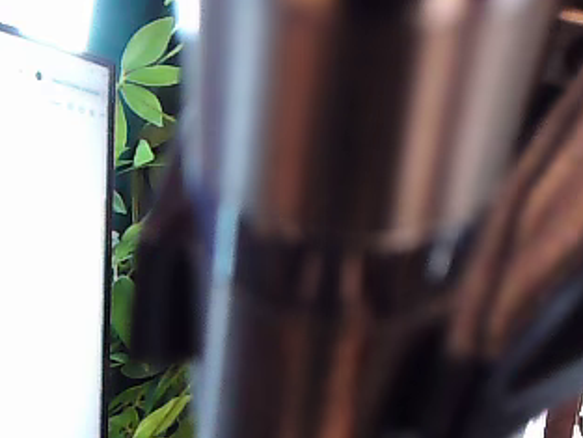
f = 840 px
In the actual world, the point at (36, 273) is how far from the point at (27, 151), in cm?
approximately 6.9 centimeters
Depth reading at the point at (82, 392), in cm?
approximately 51.6 centimeters
i need the depth for the point at (97, 371)
I need it in cm.
approximately 53.0 centimeters
camera to the point at (64, 232) distance pls
I need it in cm.
approximately 50.5 centimeters
Given 80 centimeters, is the point at (2, 142) nearer the camera than that?
yes
Report the depth value at the point at (45, 418). I need it in cm.
approximately 48.4 centimeters
